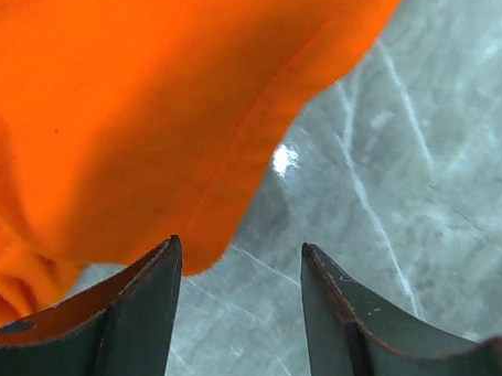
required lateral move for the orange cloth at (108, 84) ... left
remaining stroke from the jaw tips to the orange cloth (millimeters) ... 35
